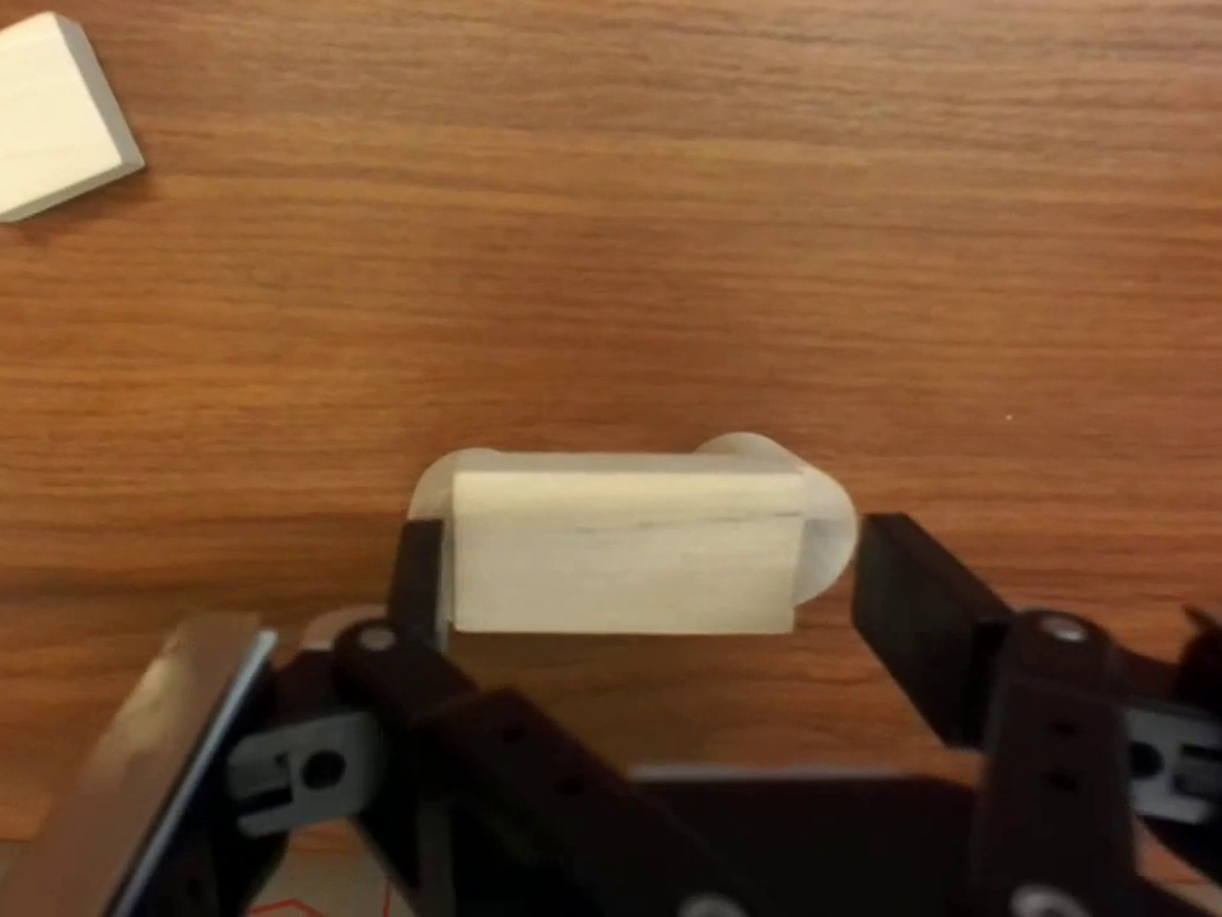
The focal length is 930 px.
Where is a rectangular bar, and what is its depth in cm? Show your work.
Location: (629, 554)
Endpoints: (453, 542), (799, 545)
Span in the image = sqrt((799 - 453)**2 + (545 - 542)**2) = 346 px
Actual span ~ 5.6 cm
Distance from the camera = focal length * actual span / span in the image = 930 * 5.6 / 346 = 15.1 cm
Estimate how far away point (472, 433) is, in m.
0.199
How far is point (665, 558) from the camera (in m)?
0.152
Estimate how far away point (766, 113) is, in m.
0.187
